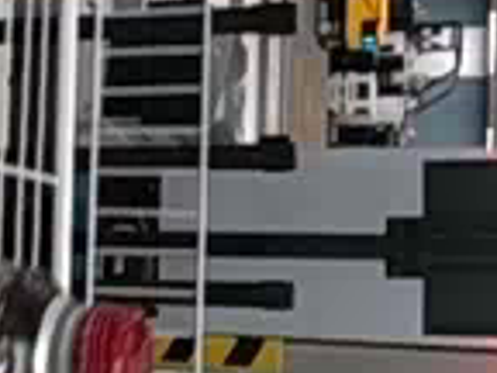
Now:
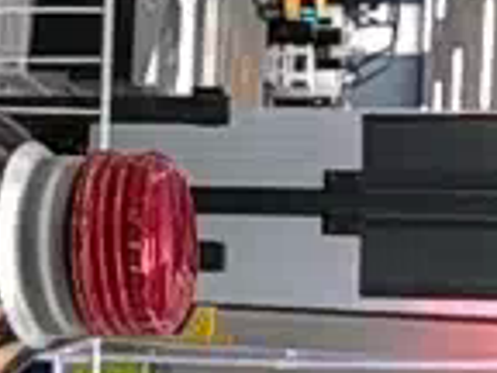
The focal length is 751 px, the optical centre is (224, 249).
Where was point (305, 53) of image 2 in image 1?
[367, 81]
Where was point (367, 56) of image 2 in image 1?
[430, 81]
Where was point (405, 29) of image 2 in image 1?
[469, 53]
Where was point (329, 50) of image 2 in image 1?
[391, 76]
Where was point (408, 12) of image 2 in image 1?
[472, 35]
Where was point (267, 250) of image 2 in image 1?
[334, 292]
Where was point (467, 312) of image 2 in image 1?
out of view
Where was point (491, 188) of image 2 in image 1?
out of view
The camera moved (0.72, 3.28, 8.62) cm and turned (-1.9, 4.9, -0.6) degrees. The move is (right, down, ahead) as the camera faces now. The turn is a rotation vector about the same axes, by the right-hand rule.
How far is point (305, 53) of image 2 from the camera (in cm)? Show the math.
In image 1: (367, 81)
Lens distortion: small
With the camera's turn undone = (367, 81) rotated by (1.9, -4.9, 0.6) degrees = (304, 58)
Parallax in y = 58 - 53 = 5 px, too small to triangulate
Depth by eye ≈ 845.1 cm
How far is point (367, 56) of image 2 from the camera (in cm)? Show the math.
In image 1: (430, 81)
Lens distortion: small
With the camera's turn undone = (430, 81) rotated by (1.9, -4.9, 0.6) degrees = (366, 60)
Parallax in y = 60 - 56 = 4 px, too small to triangulate
Depth by eye ≈ 849.3 cm
